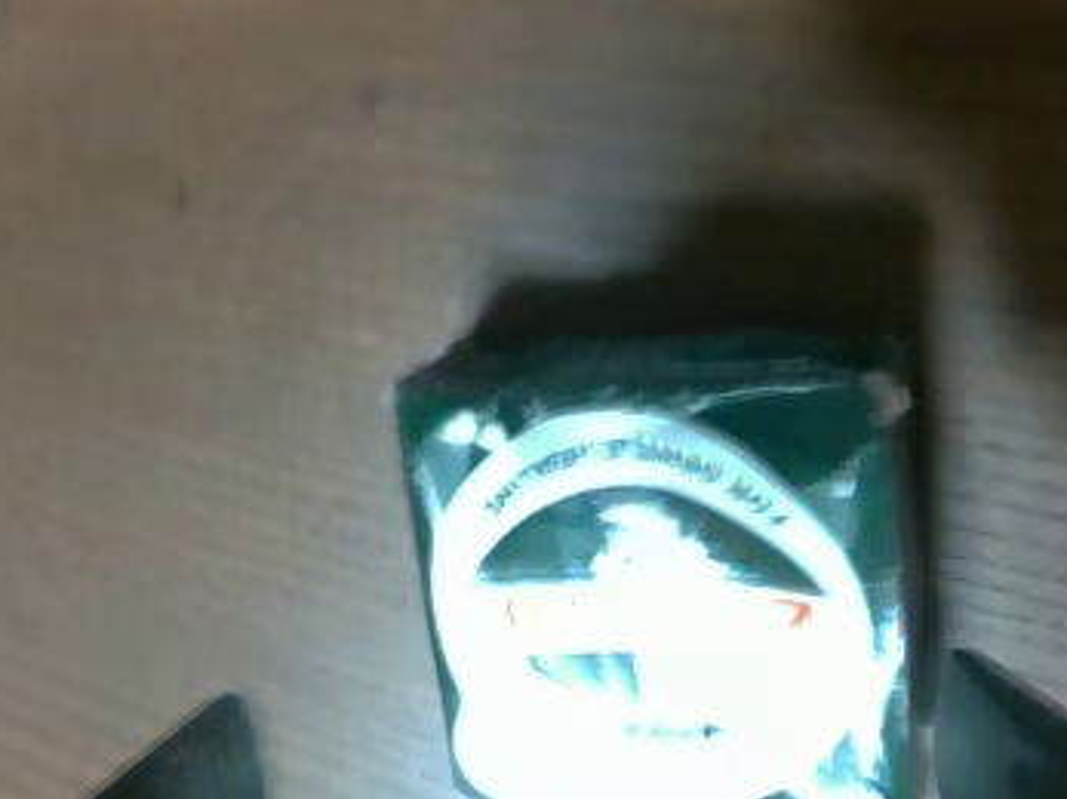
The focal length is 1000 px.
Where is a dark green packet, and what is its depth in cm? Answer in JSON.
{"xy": [665, 505], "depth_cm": 11.6}
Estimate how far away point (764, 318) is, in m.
0.132
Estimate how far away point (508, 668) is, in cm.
13.0
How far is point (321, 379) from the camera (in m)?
0.158
